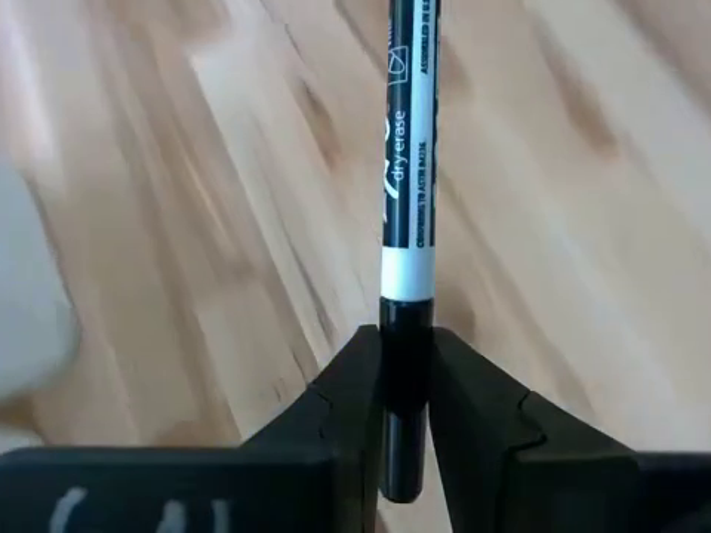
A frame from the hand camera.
- depth of the black marker near column 409, row 148
Measure in inches. Answer in JSON.
- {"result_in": 3.6}
- distance camera the spot at column 230, row 132
Measure in inches. Answer in JSON.
- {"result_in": 10.1}
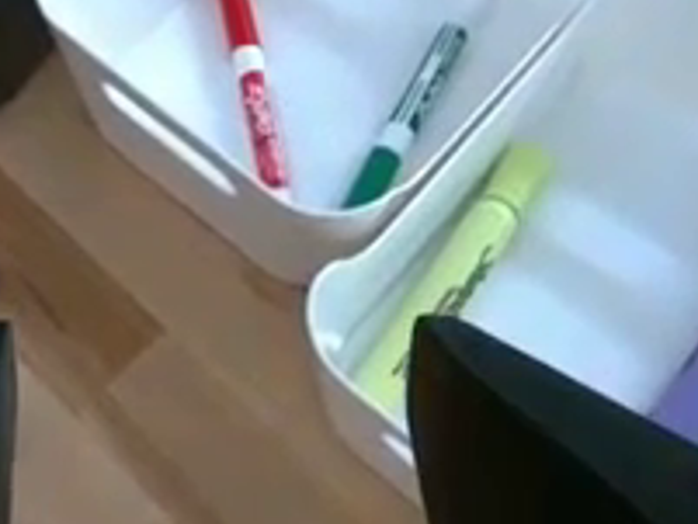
- depth of the spot at column 564, row 81
Measure in inches. Answer in JSON.
- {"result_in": 16.8}
- distance camera the spot at column 57, row 223
Measure in inches. Answer in JSON.
- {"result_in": 15.8}
